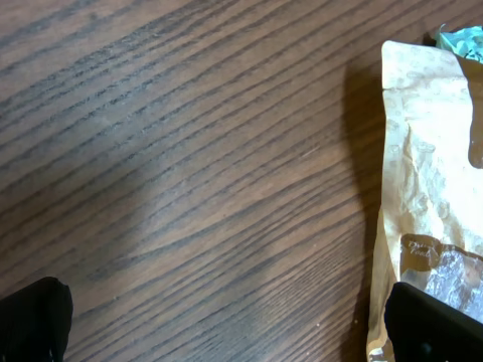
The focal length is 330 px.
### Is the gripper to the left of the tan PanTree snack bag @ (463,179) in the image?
yep

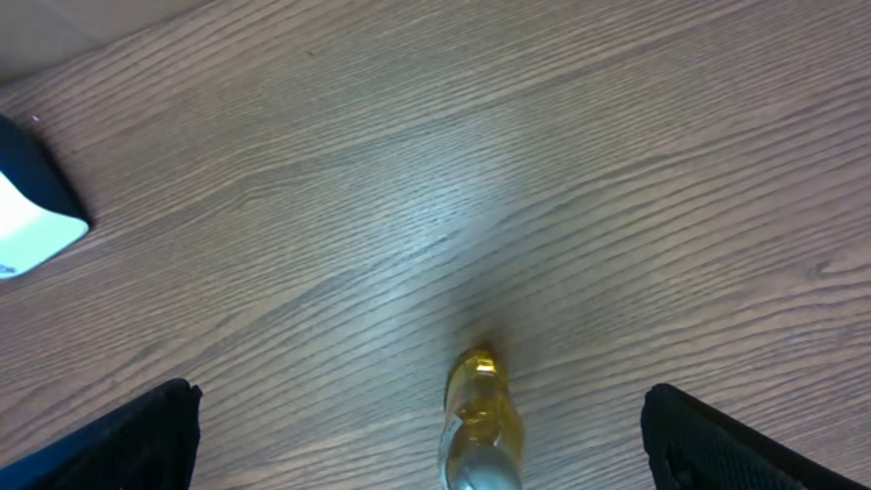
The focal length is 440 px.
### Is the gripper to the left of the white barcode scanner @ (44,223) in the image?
nope

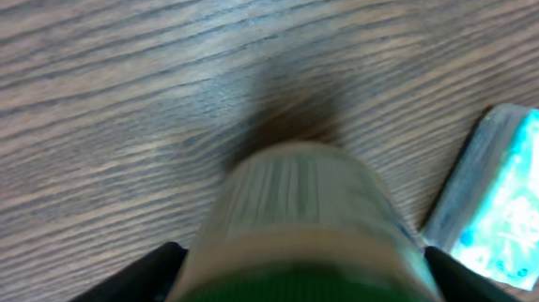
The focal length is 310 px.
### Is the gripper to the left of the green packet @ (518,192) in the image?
yep

